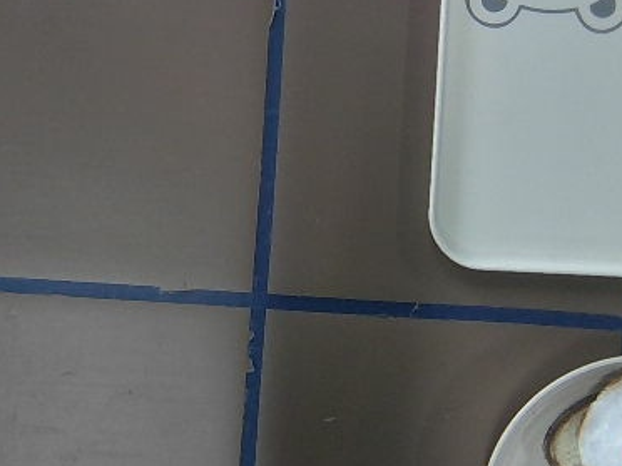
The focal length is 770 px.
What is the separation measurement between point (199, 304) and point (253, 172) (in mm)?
92

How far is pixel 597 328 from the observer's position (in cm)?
51.8

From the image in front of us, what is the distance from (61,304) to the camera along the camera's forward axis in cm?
48.4

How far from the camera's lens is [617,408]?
0.495 meters

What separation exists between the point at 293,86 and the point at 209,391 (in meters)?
0.204

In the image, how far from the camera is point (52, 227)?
483 millimetres

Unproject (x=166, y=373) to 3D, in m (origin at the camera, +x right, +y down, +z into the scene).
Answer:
(-0.093, 0.090, 0.490)

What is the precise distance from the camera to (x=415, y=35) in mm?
504

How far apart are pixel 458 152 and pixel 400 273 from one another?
86 mm

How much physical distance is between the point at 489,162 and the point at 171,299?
222 mm

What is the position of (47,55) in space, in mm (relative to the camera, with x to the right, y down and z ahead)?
(-167, -113, 481)

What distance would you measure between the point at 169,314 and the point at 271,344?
0.068 meters

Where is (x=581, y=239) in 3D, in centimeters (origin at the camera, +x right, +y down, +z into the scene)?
(17.3, 0.4, 51.5)

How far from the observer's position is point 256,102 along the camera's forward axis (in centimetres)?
49.5

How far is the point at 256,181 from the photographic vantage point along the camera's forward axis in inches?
19.49

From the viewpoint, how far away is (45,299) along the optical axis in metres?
0.483

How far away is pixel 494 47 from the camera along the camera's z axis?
508 mm

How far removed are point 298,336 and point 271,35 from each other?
0.635ft
